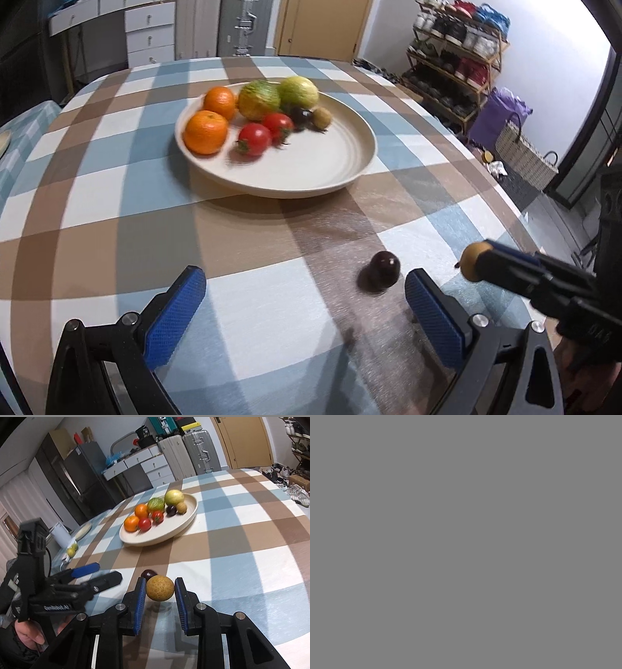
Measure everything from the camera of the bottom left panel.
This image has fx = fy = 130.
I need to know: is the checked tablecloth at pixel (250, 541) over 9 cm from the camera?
yep
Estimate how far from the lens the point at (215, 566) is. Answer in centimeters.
16.3 cm
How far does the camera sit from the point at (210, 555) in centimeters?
18.0 cm
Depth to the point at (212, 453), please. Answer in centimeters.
123.4 cm
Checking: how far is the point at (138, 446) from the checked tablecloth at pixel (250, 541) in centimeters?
208.2 cm
